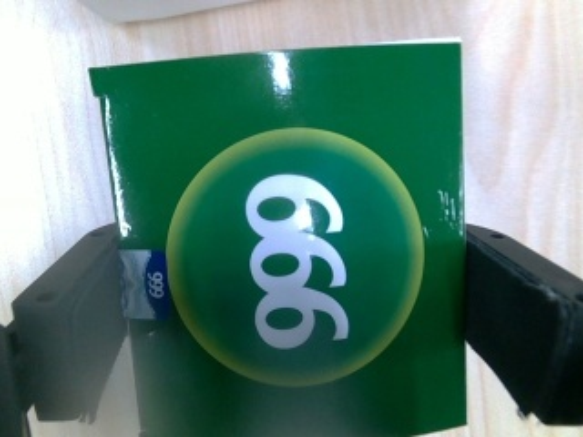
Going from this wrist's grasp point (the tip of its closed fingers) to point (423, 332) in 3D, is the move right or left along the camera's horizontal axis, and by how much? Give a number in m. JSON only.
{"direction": "right", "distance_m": 0.030}

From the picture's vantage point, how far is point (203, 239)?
0.079 meters

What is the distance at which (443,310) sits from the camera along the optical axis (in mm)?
89

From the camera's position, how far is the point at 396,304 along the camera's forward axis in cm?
8.5

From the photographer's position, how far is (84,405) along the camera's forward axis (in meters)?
0.067

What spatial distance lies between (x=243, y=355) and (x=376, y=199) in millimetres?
43

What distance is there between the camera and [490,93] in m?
0.166

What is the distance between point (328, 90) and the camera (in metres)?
0.078

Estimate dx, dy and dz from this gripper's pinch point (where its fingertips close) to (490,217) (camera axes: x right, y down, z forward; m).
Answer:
(0.084, -0.007, 0.060)

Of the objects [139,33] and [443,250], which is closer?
[443,250]

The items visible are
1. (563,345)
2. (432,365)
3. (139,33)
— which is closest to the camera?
(563,345)

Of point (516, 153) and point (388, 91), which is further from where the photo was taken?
point (516, 153)

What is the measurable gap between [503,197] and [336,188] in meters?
0.120

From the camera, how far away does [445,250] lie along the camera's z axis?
0.087m

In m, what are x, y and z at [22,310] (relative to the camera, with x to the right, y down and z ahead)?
(-0.043, 0.015, 0.060)

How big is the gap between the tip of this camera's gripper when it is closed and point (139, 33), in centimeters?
11.0

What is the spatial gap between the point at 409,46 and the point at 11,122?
0.530 feet

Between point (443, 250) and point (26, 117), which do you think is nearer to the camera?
point (443, 250)

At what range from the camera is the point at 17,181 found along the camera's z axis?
0.160 metres

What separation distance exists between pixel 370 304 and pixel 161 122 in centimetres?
5.7

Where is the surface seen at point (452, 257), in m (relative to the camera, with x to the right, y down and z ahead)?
(0.034, 0.008, 0.087)

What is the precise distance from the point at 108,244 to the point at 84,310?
0.017 m

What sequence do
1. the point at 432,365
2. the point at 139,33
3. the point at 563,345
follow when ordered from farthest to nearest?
the point at 139,33 → the point at 432,365 → the point at 563,345

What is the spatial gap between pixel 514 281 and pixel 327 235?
35mm

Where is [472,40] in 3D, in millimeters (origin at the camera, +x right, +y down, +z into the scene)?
(71, -70, 163)

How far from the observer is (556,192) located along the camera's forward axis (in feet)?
0.564

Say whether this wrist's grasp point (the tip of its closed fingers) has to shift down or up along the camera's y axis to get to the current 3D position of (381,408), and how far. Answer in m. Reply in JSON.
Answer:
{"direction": "down", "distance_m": 0.035}
